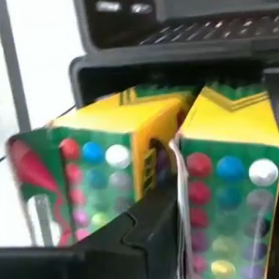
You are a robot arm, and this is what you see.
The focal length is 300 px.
- Which of these two is further from the camera: the point at [186, 54], the upright crayon box @ [230, 181]?
- the point at [186, 54]
- which is deeper the point at [110, 8] or the point at [20, 167]
- the point at [110, 8]
- How far is the point at [180, 189] to the upright crayon box @ [230, 181] (cm)?
- 1.4cm
- Give the depth of the point at [242, 239] relative to the camera. Measure in cm.
- 8.3cm
- Which is closer to where the photo was taken from, the point at [180, 189] or the point at [2, 103]?
- the point at [180, 189]
- Please tell me the depth of the point at [21, 150] as seen from the camera. Measure in cm.
- 9.1cm
